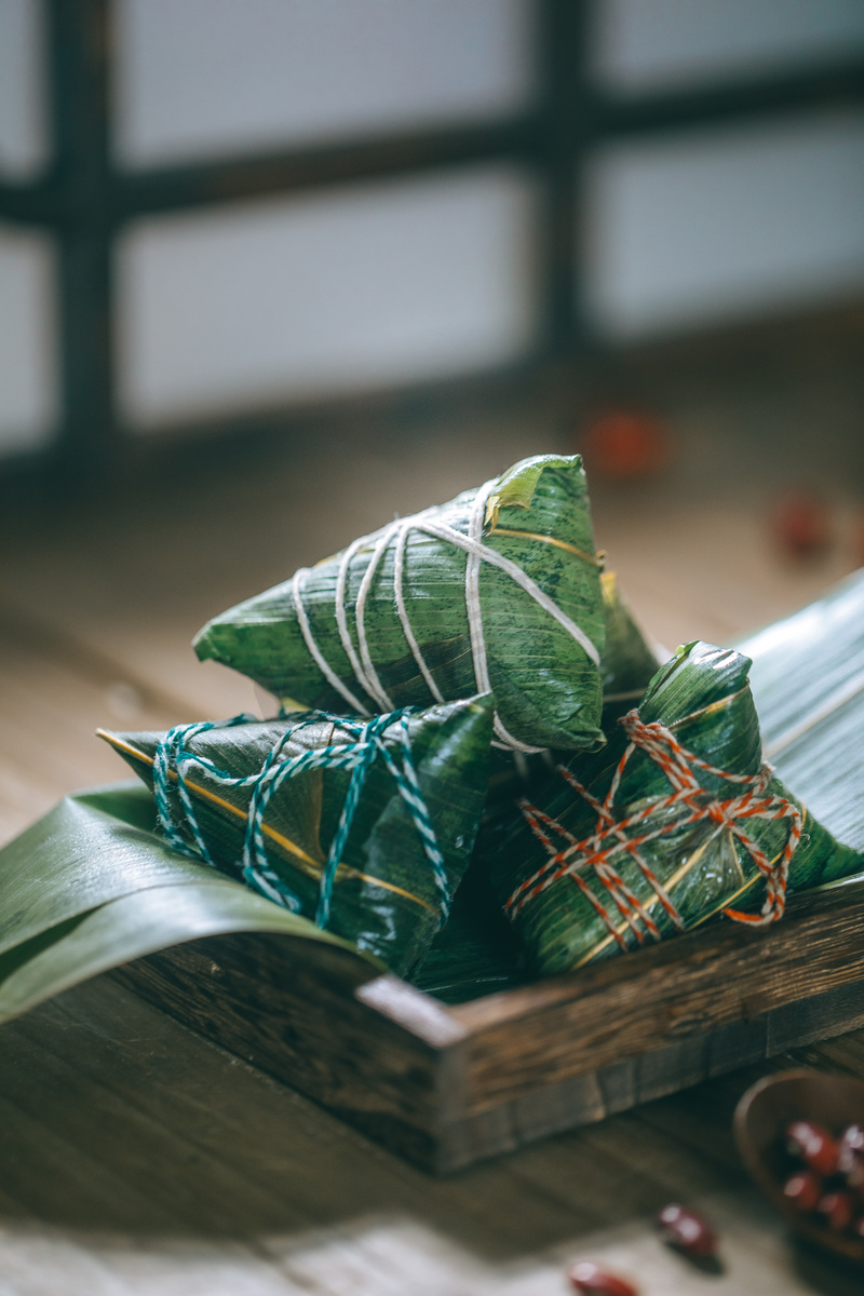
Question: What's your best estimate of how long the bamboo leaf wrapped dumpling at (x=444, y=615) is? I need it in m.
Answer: about 0.095 m

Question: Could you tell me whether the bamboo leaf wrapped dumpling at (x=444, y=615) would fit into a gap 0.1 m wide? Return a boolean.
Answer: true

